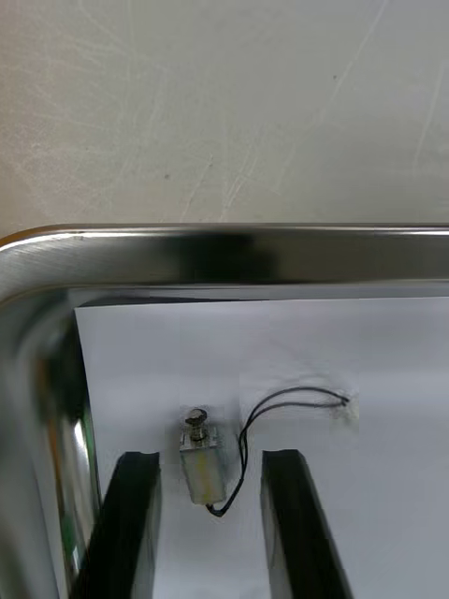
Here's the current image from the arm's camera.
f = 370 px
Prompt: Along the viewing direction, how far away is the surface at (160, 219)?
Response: Looks like 10.0 cm.

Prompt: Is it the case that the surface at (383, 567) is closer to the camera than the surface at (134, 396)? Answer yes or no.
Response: No

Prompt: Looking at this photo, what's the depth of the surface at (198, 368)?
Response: About 10.9 cm.

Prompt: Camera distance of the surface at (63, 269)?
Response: It's about 7.1 cm away.

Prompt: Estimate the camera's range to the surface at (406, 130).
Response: It's 9.6 cm away.

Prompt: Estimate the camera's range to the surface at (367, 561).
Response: Approximately 13.3 cm.

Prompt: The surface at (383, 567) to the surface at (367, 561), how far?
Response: Around 0.7 cm.

